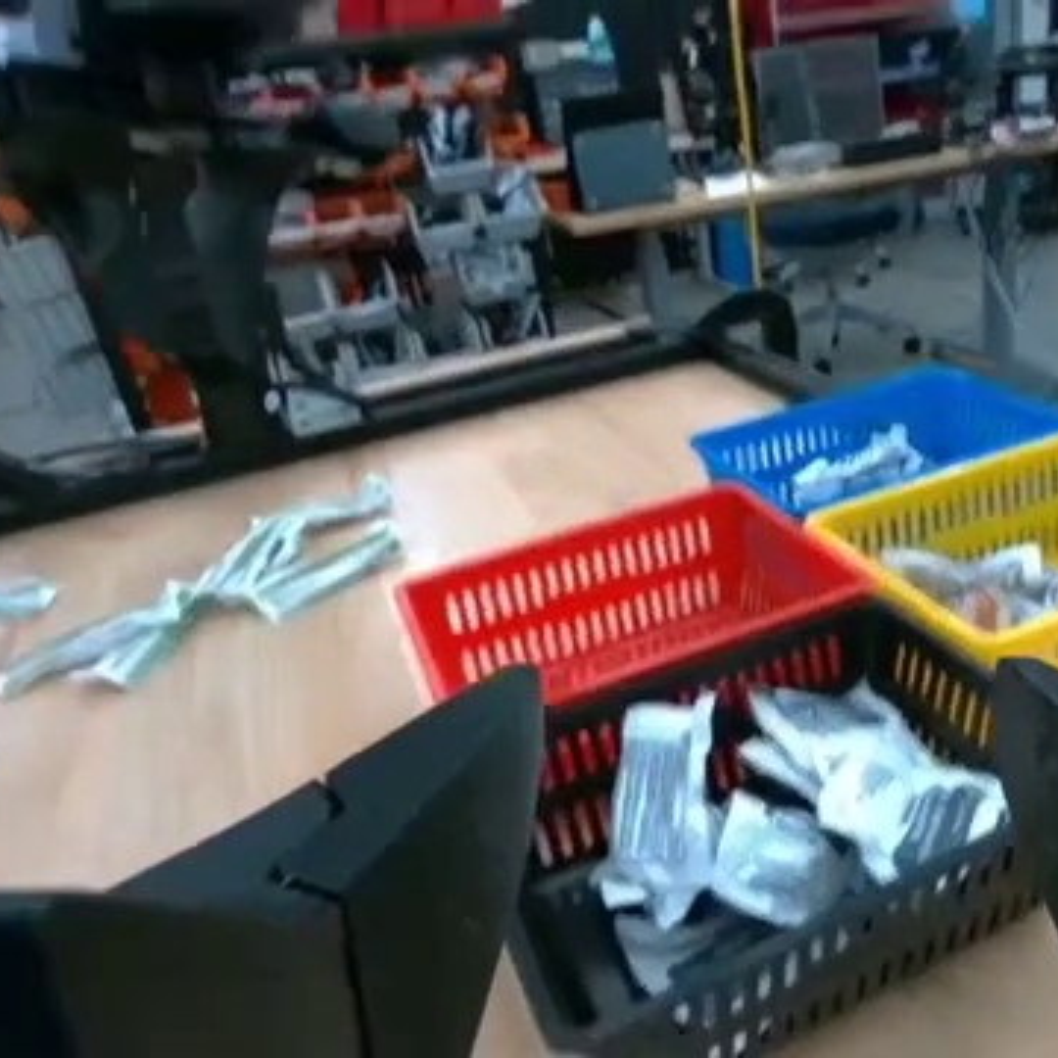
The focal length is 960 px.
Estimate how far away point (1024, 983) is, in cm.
24.5
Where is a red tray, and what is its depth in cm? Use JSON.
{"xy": [645, 589], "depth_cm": 41.3}
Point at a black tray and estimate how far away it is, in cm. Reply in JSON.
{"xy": [774, 988], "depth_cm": 22.0}
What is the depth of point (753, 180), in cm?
246.9
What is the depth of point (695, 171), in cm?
267.9
